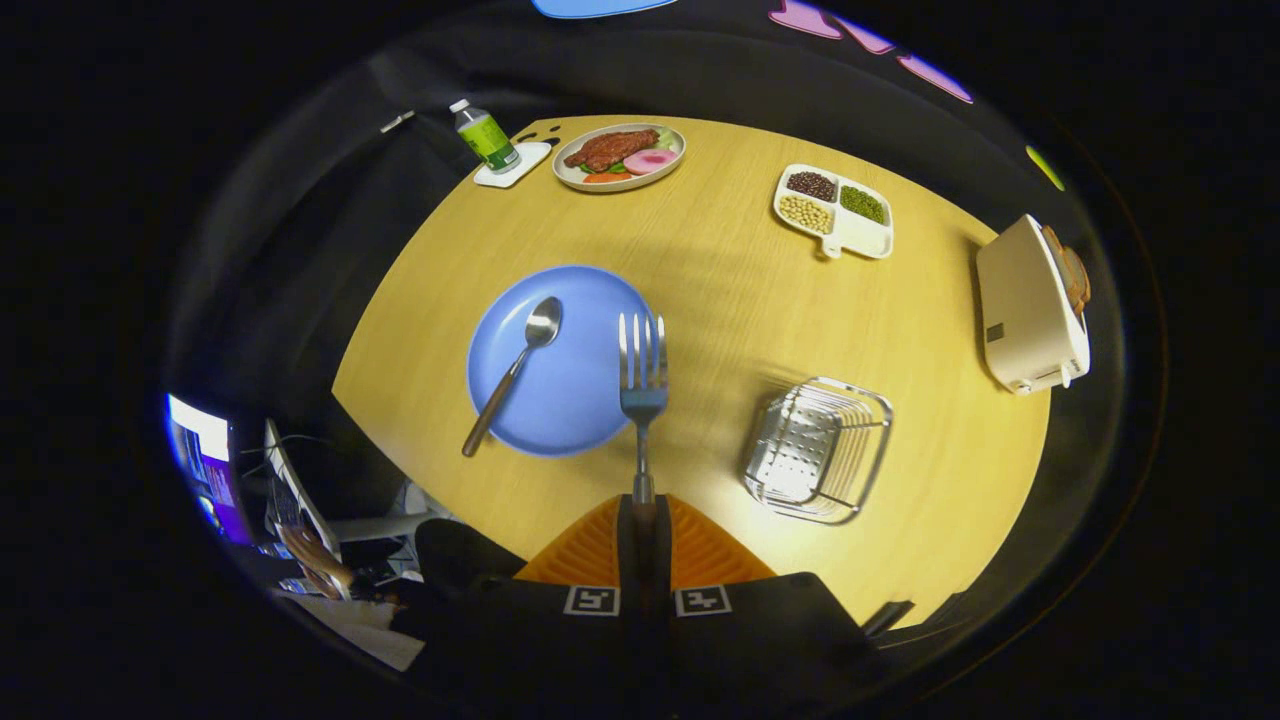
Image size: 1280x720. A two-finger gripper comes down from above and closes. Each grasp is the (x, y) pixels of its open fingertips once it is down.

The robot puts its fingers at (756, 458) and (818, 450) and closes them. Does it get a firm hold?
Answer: No

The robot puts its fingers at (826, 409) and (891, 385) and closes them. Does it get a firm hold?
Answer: Yes

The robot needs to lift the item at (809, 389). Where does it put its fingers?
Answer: [[828, 415], [837, 361]]

